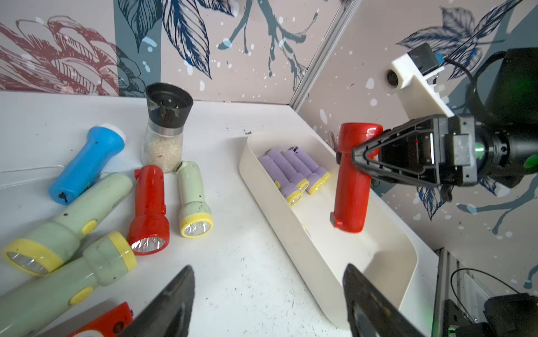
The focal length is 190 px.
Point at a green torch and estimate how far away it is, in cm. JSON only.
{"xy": [111, 254], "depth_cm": 19.2}
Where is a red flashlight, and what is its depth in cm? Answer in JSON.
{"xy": [148, 236], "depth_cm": 22.0}
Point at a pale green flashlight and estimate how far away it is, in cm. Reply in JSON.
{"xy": [195, 213], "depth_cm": 26.2}
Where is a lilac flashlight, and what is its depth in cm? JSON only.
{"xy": [292, 194], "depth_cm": 37.7}
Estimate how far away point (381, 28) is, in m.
0.614
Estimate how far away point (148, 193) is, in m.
0.263
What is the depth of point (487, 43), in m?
0.469
